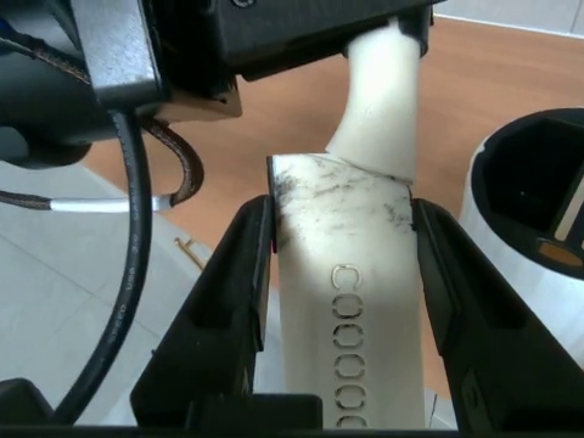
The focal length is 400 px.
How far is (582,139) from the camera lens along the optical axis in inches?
10.63

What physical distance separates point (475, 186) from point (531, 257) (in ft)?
0.191

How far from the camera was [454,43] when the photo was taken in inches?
28.68

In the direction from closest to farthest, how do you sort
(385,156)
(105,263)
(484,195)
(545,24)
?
(385,156) < (484,195) < (545,24) < (105,263)

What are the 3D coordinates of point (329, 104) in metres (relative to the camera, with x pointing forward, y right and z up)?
(0.715, 0.068, 0.208)

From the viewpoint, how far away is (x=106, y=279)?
1038 millimetres

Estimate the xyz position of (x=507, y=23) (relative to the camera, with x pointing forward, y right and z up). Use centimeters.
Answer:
(66.0, 37.5, 33.9)

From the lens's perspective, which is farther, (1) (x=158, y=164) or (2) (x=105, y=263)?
(2) (x=105, y=263)

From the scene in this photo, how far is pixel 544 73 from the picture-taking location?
24.62 inches

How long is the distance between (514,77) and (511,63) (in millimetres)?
41

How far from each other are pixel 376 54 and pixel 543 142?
21.0cm

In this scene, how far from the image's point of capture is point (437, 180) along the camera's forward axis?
1.750 ft

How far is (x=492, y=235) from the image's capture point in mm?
243

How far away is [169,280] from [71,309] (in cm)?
26.8

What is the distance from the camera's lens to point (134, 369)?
1253 mm

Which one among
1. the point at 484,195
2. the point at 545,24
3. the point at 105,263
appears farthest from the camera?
the point at 105,263

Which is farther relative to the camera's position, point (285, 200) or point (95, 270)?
point (95, 270)

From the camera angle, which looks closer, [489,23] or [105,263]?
[489,23]

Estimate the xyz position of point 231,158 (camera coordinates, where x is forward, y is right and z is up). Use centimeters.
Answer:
(69.1, -10.2, 10.4)

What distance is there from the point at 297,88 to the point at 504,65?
0.374m

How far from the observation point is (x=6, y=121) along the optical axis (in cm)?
17.3

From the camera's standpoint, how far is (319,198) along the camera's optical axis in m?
0.130

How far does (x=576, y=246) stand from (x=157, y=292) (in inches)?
45.45
